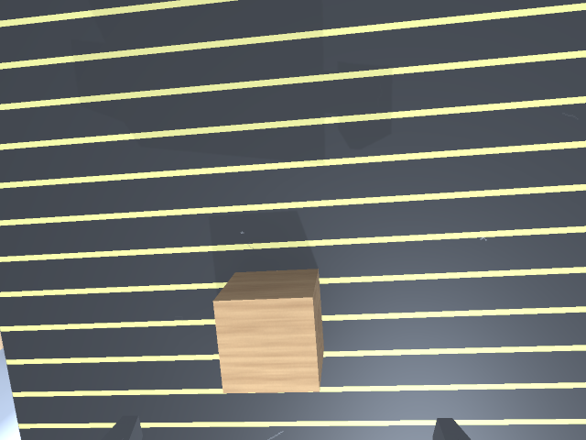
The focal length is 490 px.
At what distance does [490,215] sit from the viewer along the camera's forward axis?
0.776ft

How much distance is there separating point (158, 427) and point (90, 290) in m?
0.09

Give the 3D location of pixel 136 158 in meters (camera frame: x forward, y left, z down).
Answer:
(0.250, 0.079, -0.031)

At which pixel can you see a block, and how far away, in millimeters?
(270, 332), 213 millimeters

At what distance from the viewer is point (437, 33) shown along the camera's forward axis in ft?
0.74

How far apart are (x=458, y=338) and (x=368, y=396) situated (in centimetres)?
5.6

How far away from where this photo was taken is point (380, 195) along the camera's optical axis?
240 millimetres

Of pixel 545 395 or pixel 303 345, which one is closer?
pixel 303 345

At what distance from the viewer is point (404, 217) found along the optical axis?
24.1 cm

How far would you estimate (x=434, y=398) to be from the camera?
0.842 feet

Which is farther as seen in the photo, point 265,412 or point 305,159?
point 265,412

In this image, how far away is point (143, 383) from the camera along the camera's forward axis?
0.27 meters

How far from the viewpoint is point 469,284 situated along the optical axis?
244mm

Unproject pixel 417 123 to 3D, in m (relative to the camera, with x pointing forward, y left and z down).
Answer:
(0.232, -0.059, -0.046)

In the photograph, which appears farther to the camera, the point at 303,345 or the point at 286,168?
the point at 286,168

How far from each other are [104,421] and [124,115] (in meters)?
0.17

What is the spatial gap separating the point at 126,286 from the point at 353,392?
13.3cm

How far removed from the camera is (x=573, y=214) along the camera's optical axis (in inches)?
9.15
